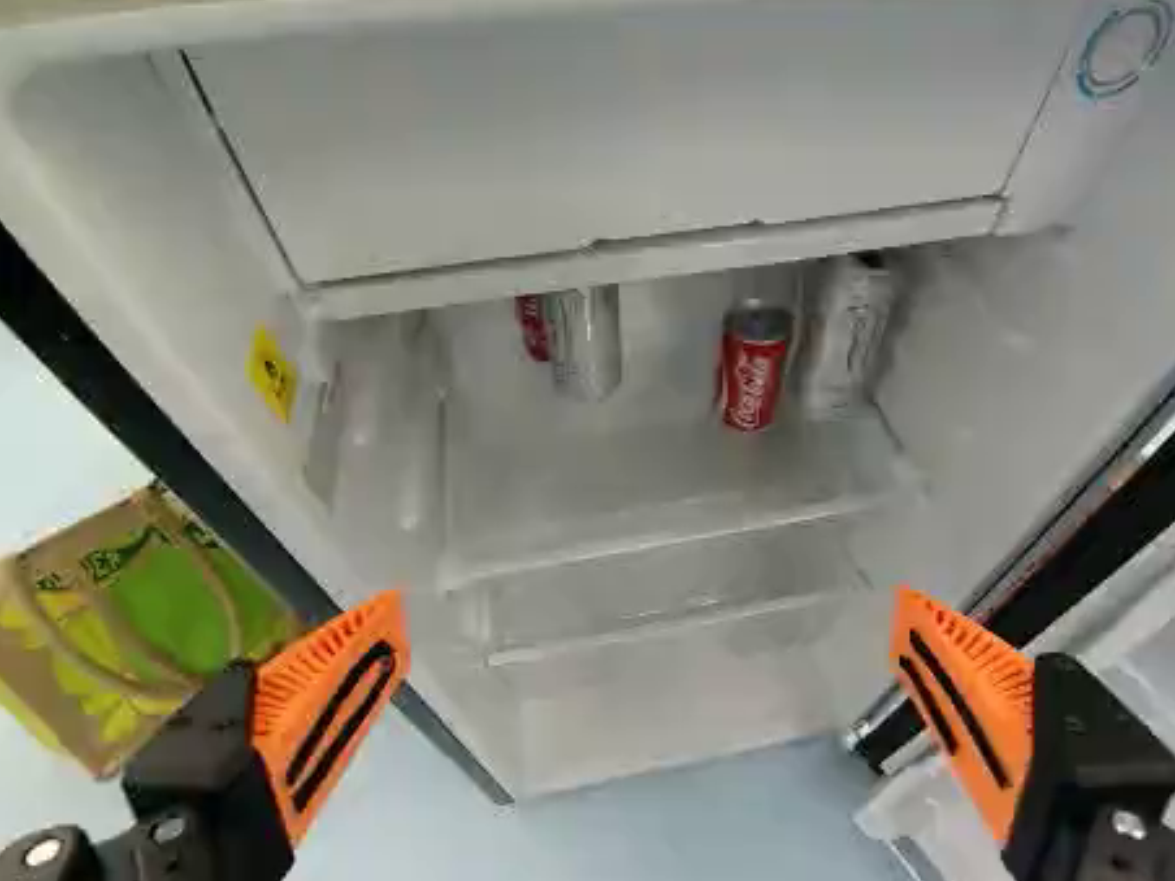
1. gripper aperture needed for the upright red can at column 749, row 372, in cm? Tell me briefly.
5.4 centimetres, roughly.
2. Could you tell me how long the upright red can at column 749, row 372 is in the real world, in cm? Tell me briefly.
That's around 10.7 centimetres.
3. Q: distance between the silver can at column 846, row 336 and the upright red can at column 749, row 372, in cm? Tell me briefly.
7.7 centimetres
